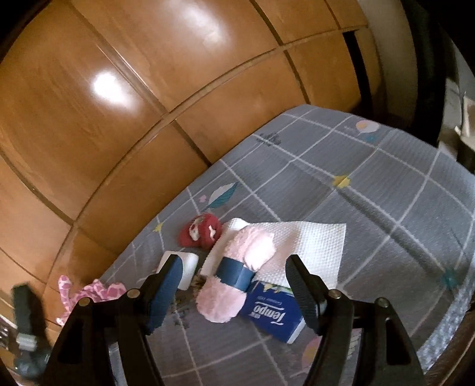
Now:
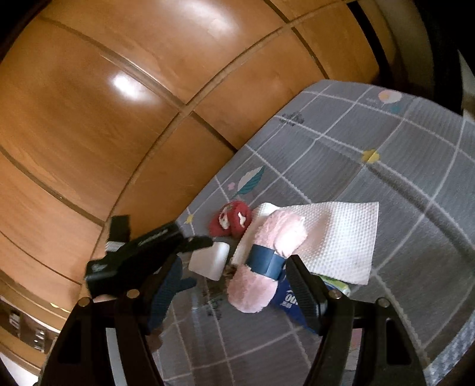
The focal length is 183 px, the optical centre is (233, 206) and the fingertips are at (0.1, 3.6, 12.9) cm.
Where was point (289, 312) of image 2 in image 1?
[257, 323]
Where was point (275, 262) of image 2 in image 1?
[244, 275]
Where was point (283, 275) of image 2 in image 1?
[252, 287]
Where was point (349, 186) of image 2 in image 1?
[319, 207]
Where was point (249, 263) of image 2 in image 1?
[219, 274]
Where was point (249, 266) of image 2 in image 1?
[219, 277]
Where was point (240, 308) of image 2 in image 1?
[210, 318]
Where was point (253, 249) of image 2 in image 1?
[223, 261]
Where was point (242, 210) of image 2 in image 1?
[213, 223]
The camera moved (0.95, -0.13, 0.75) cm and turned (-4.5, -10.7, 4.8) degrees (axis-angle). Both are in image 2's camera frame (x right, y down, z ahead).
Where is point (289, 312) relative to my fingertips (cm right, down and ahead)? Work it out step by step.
Same point in image 1: (257, 323)
Lens distortion: too large to triangulate
Depth by eye ≈ 15.2 cm
Right of the camera ≈ 5.5 cm
Down from the camera ≈ 10.4 cm
From the fingertips = (right, down, depth) − fingertips = (5.5, 10.4, 15.2) − (0.1, 3.6, 12.9) = (5.4, 6.8, 2.3) cm
Would the fingertips close on that exact spot? no
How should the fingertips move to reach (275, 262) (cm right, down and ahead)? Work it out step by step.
Same point in image 1: (244, 275)
Lens distortion: small
Corrected for the turn = (244, 275) rotated by (4.5, 10.7, -4.8) degrees = (284, 258)
Shift in x = 284 − 275 = 9 px, too small to triangulate
Depth by eye ≈ 18.6 cm
Right of the camera ≈ 4.5 cm
Down from the camera ≈ 6.0 cm
From the fingertips = (right, down, depth) − fingertips = (4.5, 6.0, 18.6) − (0.1, 3.6, 12.9) = (4.4, 2.4, 5.7) cm
Would the fingertips close on that exact spot? no
